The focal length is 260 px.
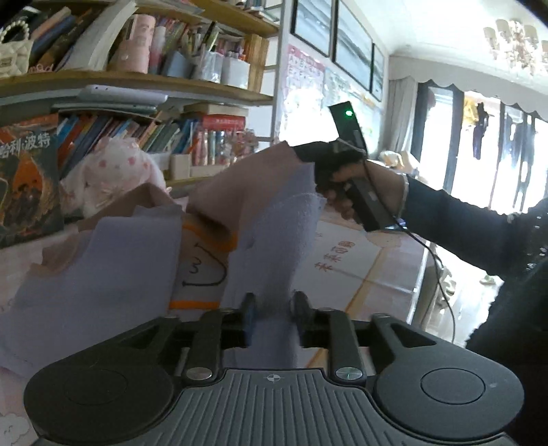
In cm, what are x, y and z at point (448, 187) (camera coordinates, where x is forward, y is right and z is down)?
(330.5, 272.9, -76.5)

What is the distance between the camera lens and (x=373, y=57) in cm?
236.1

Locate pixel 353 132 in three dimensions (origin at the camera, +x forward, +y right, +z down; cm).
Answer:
(29.6, 10.1, -13.3)

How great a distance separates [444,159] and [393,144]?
898 millimetres

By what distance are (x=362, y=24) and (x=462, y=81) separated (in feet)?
6.420

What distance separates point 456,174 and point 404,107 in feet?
4.313

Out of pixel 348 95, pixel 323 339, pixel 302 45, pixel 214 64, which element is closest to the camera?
pixel 323 339

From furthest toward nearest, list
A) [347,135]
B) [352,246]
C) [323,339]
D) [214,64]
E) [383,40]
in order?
[383,40] → [214,64] → [352,246] → [347,135] → [323,339]

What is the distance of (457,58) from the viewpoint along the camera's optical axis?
229.4cm

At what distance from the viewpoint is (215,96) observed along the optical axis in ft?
2.536

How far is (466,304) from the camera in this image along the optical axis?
1746mm

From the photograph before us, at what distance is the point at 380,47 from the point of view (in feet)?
8.219

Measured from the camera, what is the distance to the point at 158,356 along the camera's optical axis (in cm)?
6.4

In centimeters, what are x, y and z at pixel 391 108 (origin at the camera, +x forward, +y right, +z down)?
(322.1, 175.5, -191.8)

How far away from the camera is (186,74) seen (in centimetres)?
55.6

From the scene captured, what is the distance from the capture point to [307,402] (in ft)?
0.163

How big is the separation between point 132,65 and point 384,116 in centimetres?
370.7

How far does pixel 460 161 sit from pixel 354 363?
4.300 m

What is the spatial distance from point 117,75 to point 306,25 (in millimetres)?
1435

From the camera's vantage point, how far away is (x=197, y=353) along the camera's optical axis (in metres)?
0.069

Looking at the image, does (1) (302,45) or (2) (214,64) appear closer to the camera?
(2) (214,64)

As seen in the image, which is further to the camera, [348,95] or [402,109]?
[402,109]

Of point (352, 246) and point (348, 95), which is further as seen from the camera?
point (348, 95)
